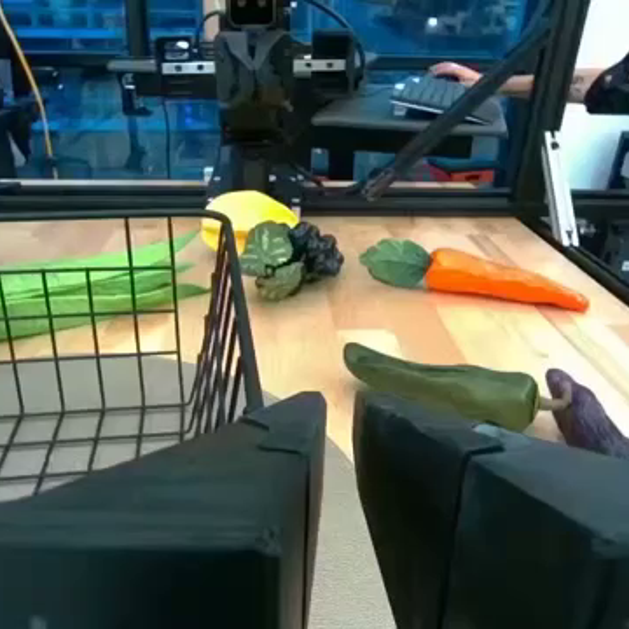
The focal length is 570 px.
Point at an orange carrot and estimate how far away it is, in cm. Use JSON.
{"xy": [460, 271], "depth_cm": 55.9}
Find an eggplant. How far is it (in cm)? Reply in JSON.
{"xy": [587, 428], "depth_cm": 34.1}
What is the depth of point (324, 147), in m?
1.265
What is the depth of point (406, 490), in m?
0.076
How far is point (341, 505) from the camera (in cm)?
33.4
